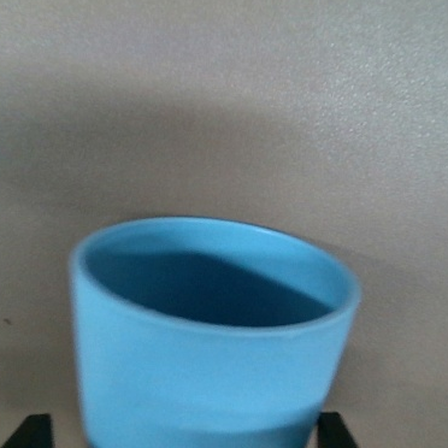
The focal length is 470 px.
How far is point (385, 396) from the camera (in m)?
0.181
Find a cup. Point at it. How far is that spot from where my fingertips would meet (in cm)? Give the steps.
Where the fingertips would meet: pixel (185, 426), depth ≈ 16.4 cm
Cup: pixel (207, 352), depth ≈ 11.0 cm
Forward = object depth − fingertip depth = 11.0 − 16.4 = -5.4 cm
Right of the fingertips ≈ 0.9 cm
Down from the fingertips ≈ -3.7 cm
Straight-line distance = √(forward² + right² + down²) = √((-5.4)² + 0.9² + (-3.7)²) = 6.6 cm
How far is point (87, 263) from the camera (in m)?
0.141
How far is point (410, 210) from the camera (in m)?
0.159
